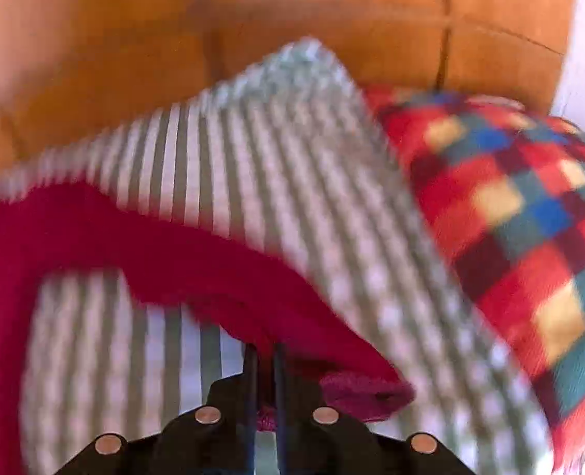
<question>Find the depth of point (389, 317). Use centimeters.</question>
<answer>Depth: 20.7 centimetres.</answer>
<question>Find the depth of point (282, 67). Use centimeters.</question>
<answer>Depth: 41.6 centimetres.</answer>
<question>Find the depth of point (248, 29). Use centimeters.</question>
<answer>Depth: 38.1 centimetres.</answer>
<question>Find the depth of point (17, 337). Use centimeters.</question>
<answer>Depth: 19.4 centimetres.</answer>
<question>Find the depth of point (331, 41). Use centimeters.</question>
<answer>Depth: 41.4 centimetres.</answer>
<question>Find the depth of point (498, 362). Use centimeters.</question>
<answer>Depth: 17.7 centimetres.</answer>
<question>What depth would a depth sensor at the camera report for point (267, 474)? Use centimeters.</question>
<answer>Point (267, 474) sits about 14.1 centimetres away.</answer>
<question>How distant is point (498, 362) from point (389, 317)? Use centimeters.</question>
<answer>I'd say 9.2 centimetres.</answer>
